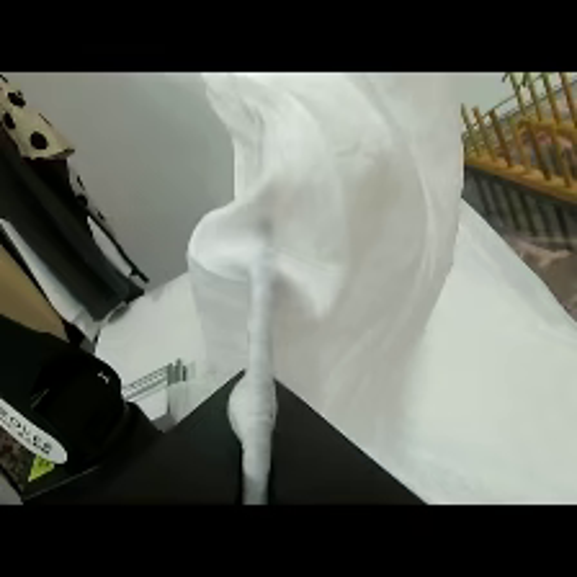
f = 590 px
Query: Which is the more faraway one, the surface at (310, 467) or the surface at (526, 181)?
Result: the surface at (526, 181)
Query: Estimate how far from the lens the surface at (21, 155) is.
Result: 116.1cm
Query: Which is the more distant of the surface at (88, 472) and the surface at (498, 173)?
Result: the surface at (498, 173)
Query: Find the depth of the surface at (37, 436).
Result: 55.3cm
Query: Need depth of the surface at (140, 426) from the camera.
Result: 60.7cm
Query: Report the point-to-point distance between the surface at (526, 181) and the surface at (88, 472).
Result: 65.5cm
